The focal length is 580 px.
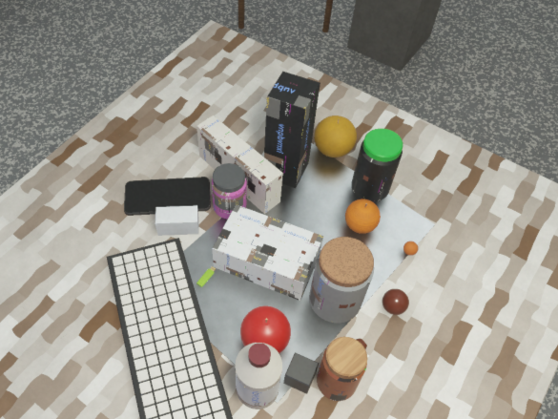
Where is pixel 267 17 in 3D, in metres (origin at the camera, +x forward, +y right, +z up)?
(2.658, -0.053, 0.880)

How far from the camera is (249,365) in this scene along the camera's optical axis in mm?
776

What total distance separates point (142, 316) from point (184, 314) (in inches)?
2.66

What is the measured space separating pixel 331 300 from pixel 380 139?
0.300 m

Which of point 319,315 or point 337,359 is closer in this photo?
point 337,359

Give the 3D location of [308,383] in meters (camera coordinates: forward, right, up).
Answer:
(0.851, 0.043, -0.254)

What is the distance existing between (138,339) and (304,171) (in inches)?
17.75

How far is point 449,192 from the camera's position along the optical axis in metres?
1.119

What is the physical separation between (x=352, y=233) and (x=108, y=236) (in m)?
0.440

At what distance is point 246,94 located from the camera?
1245mm

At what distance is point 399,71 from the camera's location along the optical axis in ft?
8.161

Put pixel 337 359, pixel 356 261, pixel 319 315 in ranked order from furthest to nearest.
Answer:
pixel 319 315 > pixel 356 261 > pixel 337 359

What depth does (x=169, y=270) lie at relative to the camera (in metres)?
0.971

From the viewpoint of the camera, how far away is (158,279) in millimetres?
961

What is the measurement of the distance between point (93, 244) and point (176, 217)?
0.160 metres

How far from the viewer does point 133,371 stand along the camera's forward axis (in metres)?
0.872

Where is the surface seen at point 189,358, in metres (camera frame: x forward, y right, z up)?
(0.886, -0.138, -0.230)

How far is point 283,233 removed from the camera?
0.967 m

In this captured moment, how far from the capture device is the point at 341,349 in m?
0.809

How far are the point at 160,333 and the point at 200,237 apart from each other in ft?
0.649

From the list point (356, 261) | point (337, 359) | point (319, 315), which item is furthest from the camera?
point (319, 315)
